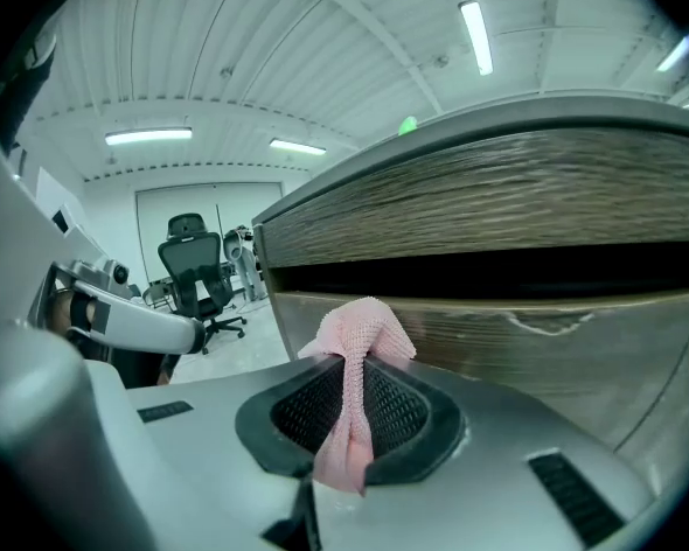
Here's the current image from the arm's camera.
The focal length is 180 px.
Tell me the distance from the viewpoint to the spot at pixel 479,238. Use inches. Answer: 2.7
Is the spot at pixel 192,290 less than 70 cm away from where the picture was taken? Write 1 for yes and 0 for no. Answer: 0
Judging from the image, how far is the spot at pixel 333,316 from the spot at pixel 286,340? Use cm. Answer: 14.3
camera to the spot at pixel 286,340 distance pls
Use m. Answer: 0.224
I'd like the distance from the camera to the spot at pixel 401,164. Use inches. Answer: 3.2
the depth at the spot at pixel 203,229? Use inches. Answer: 47.8
